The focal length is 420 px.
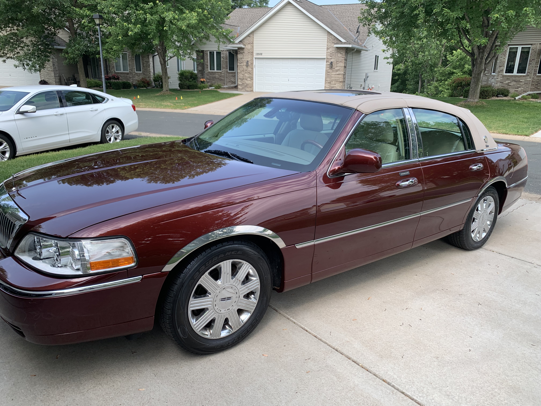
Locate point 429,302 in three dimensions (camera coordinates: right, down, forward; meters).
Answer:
(1.38, 0.86, 3.64)

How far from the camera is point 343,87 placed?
27.8m

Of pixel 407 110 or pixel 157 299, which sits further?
pixel 407 110

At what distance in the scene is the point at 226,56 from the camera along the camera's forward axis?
33531 millimetres

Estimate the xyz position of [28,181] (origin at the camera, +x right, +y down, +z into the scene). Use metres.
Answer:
(-1.79, -0.16, 3.10)

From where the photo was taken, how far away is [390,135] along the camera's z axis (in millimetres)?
3660

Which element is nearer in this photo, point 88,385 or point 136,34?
point 88,385

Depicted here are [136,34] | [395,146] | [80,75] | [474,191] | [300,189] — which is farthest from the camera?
[80,75]

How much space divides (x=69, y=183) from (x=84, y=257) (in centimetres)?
89

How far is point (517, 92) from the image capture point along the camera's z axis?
27.5 metres

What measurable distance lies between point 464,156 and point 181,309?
10.4 feet

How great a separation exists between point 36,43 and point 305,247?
1132 inches

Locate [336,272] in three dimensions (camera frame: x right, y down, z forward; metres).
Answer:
(0.53, 0.56, 3.39)

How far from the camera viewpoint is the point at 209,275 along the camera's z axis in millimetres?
2660

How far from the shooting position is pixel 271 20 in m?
28.8

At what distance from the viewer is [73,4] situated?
24.7m

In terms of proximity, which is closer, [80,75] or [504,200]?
[504,200]

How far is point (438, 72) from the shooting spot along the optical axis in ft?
124

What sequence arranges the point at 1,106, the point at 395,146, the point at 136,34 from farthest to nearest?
the point at 136,34, the point at 1,106, the point at 395,146

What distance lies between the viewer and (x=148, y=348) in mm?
2885

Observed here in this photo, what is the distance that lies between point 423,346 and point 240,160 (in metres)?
1.94

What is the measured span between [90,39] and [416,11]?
1953 cm

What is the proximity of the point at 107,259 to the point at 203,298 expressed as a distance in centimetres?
67
